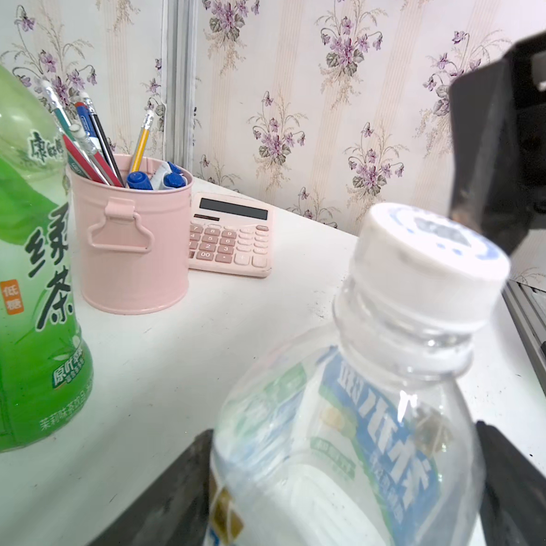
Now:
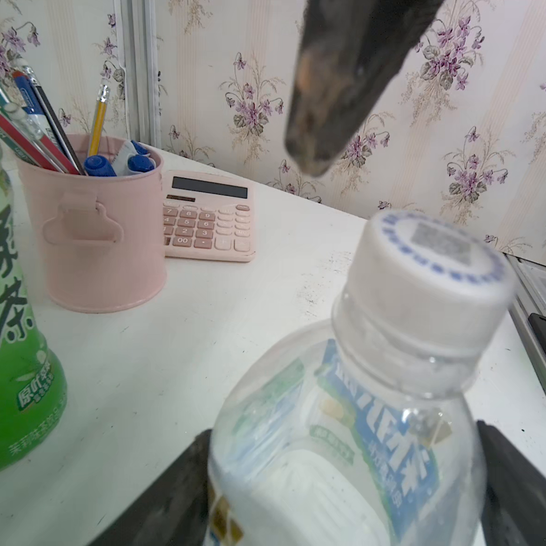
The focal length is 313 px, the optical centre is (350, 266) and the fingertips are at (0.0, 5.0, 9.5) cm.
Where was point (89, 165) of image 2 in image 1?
[130, 180]
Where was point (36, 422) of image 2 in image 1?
[64, 402]
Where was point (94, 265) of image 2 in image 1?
[127, 270]
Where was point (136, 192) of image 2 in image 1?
[168, 205]
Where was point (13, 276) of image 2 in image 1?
[63, 264]
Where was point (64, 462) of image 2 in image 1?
[85, 443]
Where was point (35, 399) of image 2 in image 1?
[66, 379]
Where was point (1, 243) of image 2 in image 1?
[57, 234]
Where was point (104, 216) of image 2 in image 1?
[139, 225]
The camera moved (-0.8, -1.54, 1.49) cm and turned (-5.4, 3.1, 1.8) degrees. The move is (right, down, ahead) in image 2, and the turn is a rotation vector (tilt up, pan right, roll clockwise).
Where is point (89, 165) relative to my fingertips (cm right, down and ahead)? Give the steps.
In image 1: (130, 180)
Lens distortion: small
Without the rotation = (130, 180) rotated by (5.4, -3.1, -1.8) degrees = (93, 151)
Disparity in y = 151 - 165 = -14 px
Pixels from centre = 151 - 266 = -115 px
Depth = (focal length · move down - pixels from centre · move ahead) / disparity = (313 · (-1.54) - (-115) · 1.49) / (-14) = (-482.02 - (-171.35)) / (-14) = -310.67 / (-14) = 22.2 cm
Right of the camera ≈ -18.5 cm
Down from the camera ≈ -6.7 cm
Offset = (right, down, depth) - fingertips = (-18.5, -6.7, 22.2) - (0.0, 5.0, 9.5) = (-18.5, -11.7, 12.7) cm
Between the fingers? no
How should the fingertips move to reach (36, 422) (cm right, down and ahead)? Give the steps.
In image 1: (64, 402)
Lens distortion: small
Without the rotation = (64, 402) rotated by (5.4, -3.1, -1.8) degrees = (47, 383)
Disparity in y = 383 - 422 = -39 px
Pixels from centre = 383 - 266 = 117 px
Depth = (focal length · move down - pixels from centre · move ahead) / disparity = (313 · (-1.54) - 117 · 1.49) / (-39) = (-482.02 - 174.33) / (-39) = -656.35 / (-39) = 16.8 cm
Right of the camera ≈ -16.9 cm
Down from the camera ≈ 7.9 cm
Offset = (right, down, depth) - fingertips = (-16.9, 7.9, 16.8) - (0.0, 5.0, 9.5) = (-16.9, 2.9, 7.3) cm
Between the fingers? no
